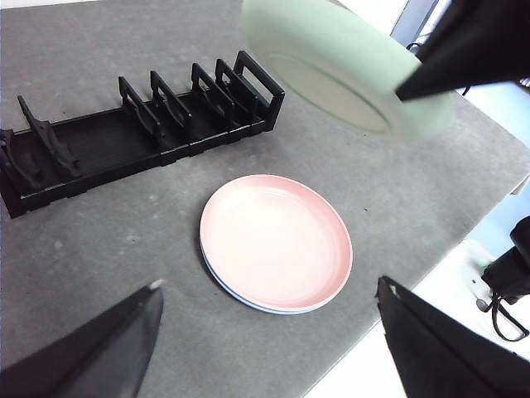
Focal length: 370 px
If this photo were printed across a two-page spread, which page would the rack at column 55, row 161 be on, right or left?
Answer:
left
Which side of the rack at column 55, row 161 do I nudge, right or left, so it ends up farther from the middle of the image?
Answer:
right
